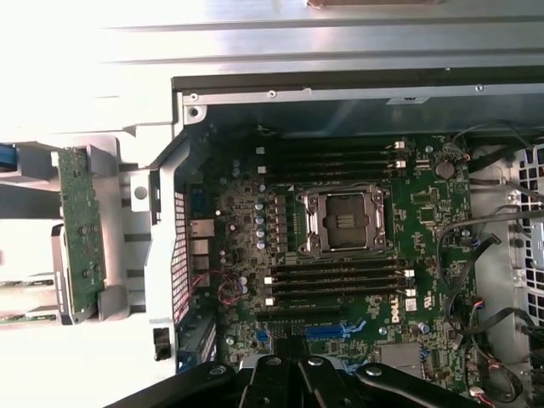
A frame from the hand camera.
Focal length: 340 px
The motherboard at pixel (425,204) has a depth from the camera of 37 centimetres.
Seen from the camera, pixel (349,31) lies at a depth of 39 centimetres.
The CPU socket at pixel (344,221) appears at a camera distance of 36 centimetres.
